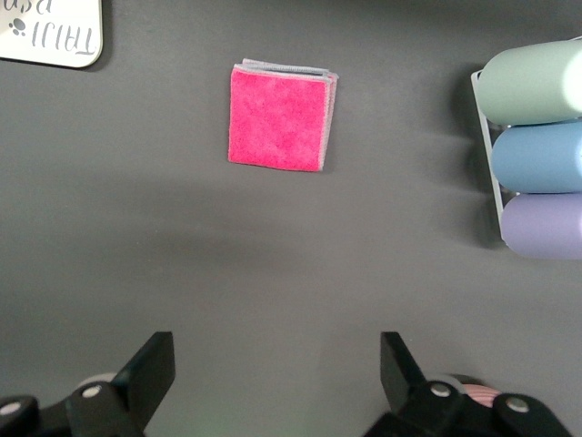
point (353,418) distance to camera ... 55.6 centimeters.
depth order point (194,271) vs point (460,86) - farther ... Point (194,271).
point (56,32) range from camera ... 42.4 centimeters.
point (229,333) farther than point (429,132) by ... 9.1 centimeters.
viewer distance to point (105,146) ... 45.9 centimeters.
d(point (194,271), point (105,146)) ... 20.5 centimeters.
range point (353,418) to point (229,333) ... 24.2 centimeters.
